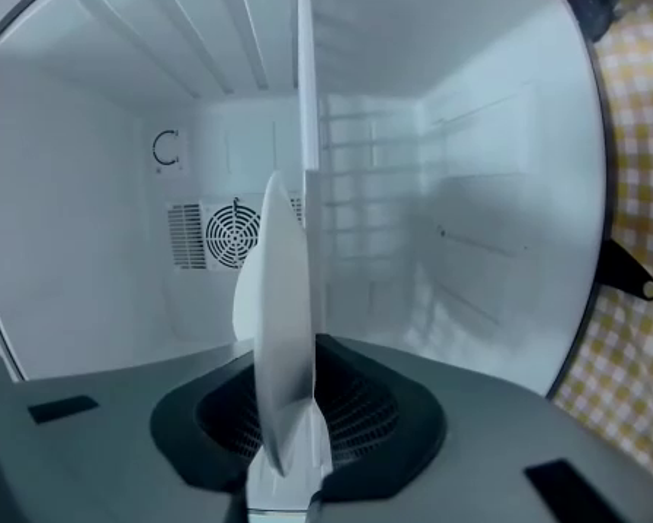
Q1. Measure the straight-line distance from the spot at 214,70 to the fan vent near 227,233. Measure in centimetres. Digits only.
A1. 17.9

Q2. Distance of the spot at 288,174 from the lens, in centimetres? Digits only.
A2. 24.5

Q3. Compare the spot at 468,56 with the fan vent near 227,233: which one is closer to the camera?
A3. spot at 468,56

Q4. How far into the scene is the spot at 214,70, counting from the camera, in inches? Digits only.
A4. 5.5

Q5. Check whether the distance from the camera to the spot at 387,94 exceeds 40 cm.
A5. No

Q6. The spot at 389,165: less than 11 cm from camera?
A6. No

